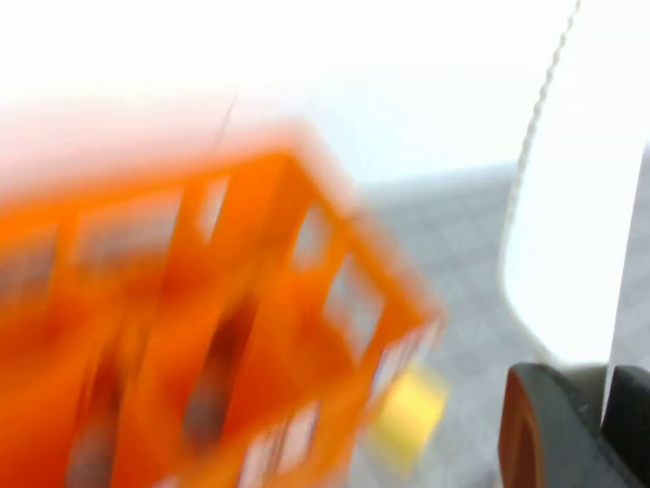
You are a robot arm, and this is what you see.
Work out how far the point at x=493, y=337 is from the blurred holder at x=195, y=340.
27.9 cm

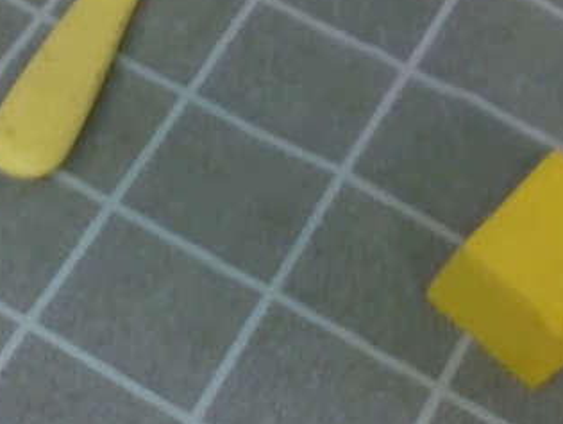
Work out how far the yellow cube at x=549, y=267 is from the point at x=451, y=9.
9.6 cm

